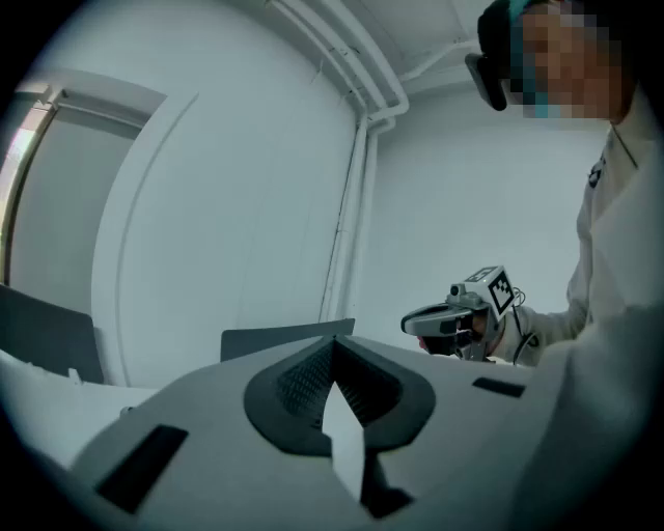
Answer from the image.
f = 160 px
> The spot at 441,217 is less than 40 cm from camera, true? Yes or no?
No
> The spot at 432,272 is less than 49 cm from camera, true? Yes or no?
No
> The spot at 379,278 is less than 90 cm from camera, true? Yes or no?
No
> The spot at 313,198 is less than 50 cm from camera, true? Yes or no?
No
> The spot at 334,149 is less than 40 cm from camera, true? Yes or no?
No
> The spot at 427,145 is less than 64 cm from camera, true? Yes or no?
No
